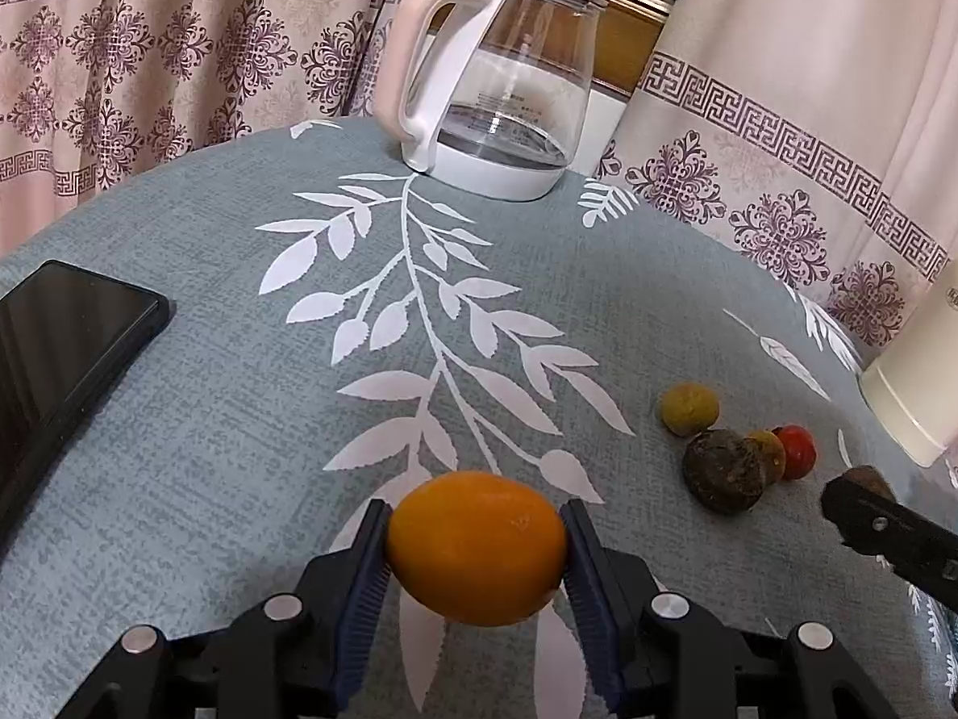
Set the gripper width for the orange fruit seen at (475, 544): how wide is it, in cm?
~3.9 cm

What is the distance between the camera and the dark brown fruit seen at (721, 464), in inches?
~7.6 in

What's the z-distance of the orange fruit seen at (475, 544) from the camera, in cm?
~9.7 cm

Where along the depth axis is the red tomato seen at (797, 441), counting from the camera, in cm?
~22.5 cm

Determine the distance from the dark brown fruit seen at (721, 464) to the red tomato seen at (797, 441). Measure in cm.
~7.5 cm

